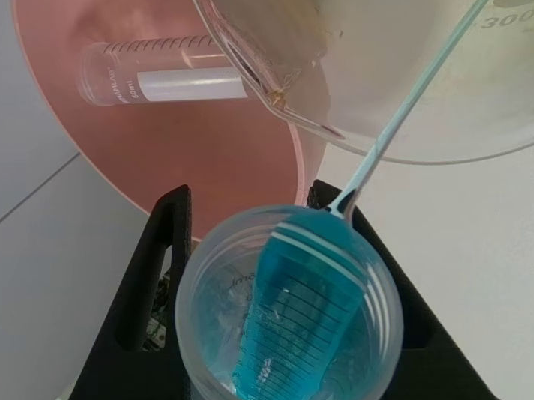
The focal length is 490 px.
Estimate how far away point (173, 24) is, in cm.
23.7
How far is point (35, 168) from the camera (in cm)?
38.1
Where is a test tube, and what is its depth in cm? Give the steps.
Pixel: (173, 68)
Endpoints: (160, 39), (163, 101)
Size in pixels = sqrt((163 - 160)^2 + (101 - 39)^2) = 62 px
Physical size: about 2.8 cm
Distance from the camera = focal length * physical size / size in pixels = 490 * 2.8 / 62 = 22.1 cm
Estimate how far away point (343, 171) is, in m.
0.280
